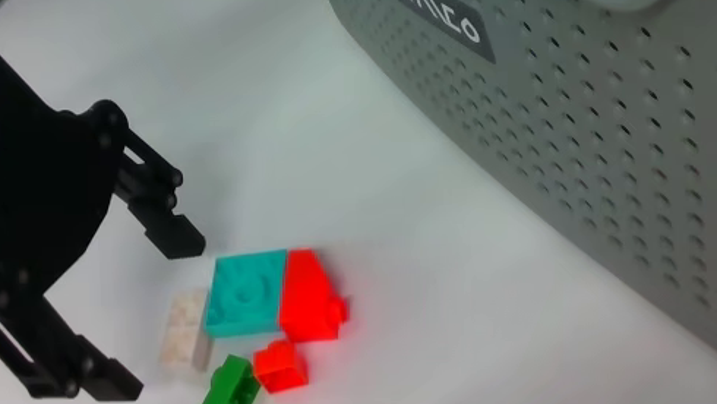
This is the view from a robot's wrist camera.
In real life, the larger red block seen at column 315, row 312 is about 1.3 inches long.
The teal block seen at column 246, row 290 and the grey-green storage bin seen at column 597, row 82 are 6.9 inches apart.
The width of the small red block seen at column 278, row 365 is 0.7 inches.
